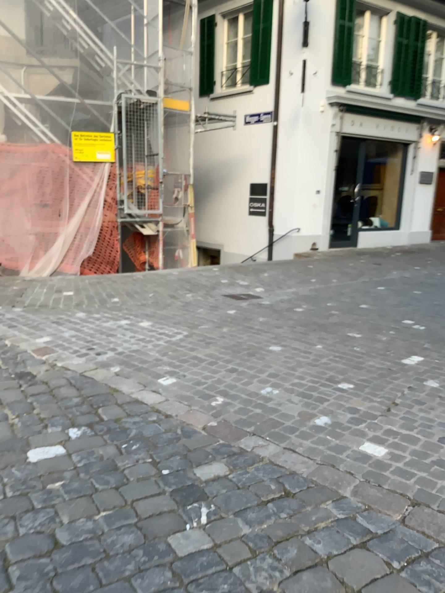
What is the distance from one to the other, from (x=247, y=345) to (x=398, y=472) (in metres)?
1.97

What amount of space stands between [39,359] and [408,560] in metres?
2.78

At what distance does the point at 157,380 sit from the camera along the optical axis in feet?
10.8

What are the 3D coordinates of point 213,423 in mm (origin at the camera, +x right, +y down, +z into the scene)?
(-45, 727, 2695)

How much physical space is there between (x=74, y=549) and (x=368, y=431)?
156cm

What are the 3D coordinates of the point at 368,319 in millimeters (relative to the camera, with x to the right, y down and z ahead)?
(1459, 295, 4934)

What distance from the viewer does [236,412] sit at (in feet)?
9.30

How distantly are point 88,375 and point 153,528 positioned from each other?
5.53 feet

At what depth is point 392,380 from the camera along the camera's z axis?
10.9 feet

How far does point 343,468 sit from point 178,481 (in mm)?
748

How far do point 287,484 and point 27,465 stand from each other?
115 cm

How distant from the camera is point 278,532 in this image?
71.4 inches

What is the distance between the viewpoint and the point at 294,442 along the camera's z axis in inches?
98.3

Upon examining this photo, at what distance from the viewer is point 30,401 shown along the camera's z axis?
9.51 ft

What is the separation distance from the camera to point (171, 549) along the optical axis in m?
1.70

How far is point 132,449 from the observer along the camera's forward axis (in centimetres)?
241

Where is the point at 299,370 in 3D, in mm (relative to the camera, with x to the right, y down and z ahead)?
(543, 566, 3488)

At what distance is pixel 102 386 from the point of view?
124 inches
